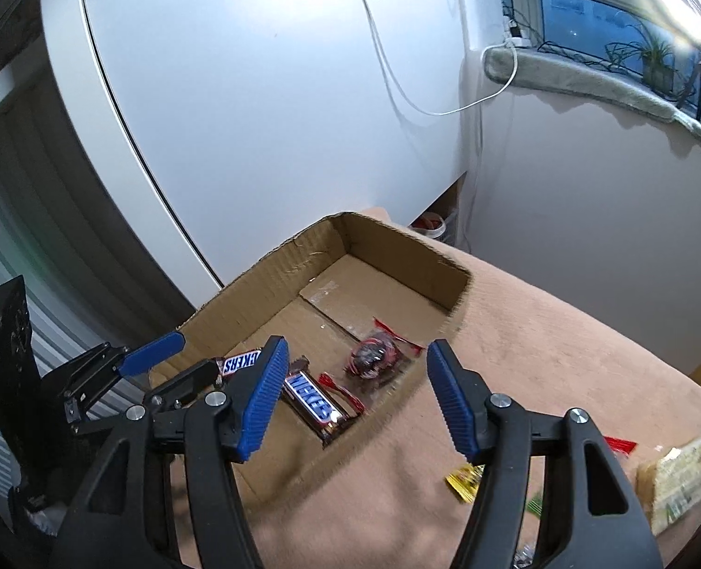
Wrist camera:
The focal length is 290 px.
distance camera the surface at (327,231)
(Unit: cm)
30.3
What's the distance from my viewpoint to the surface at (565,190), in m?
0.479
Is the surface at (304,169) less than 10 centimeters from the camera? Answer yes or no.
no
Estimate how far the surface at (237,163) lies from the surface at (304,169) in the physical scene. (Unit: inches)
3.5
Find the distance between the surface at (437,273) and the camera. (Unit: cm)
24.2
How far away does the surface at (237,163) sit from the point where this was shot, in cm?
25.3
